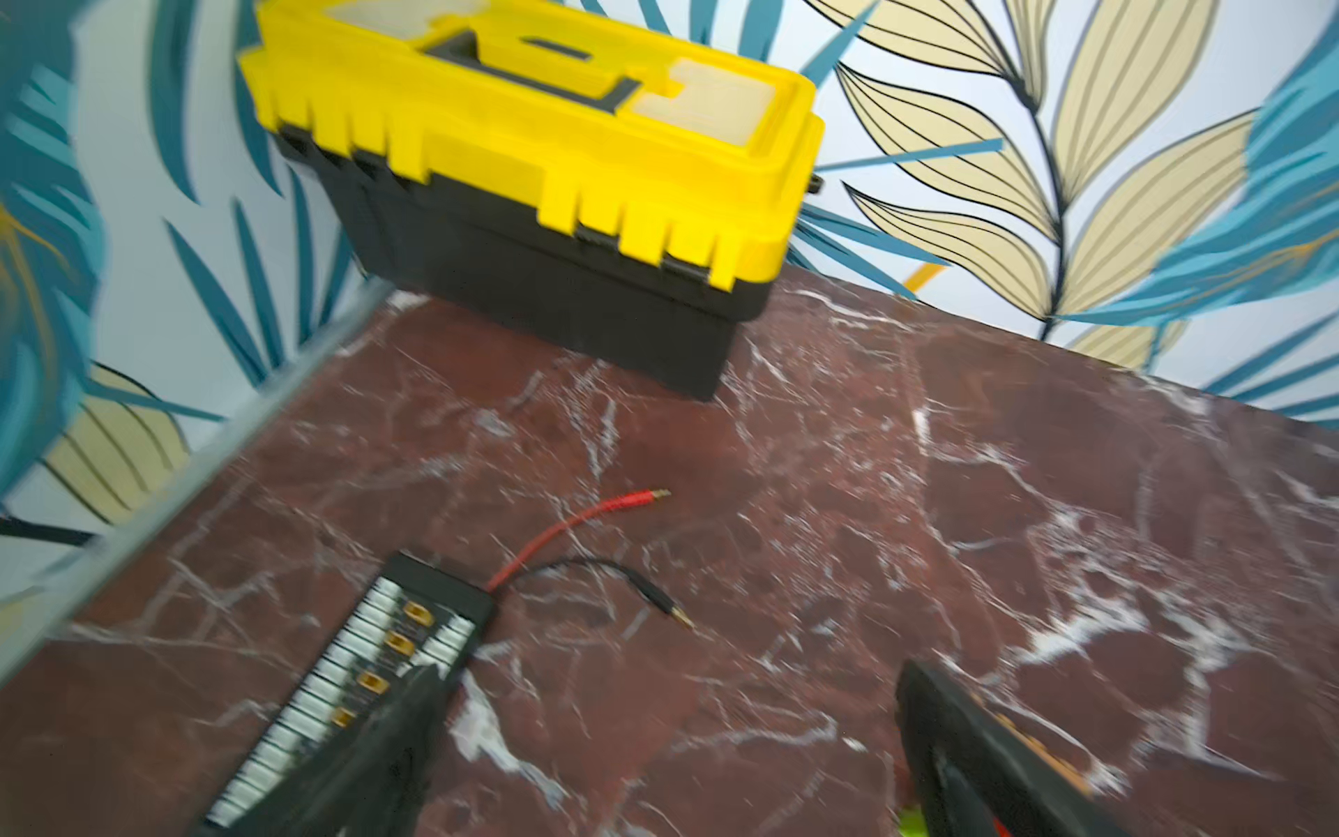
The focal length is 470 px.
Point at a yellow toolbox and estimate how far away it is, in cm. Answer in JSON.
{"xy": [544, 144], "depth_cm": 26.1}
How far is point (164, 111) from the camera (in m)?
0.28
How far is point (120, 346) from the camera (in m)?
0.29
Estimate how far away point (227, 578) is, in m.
0.26
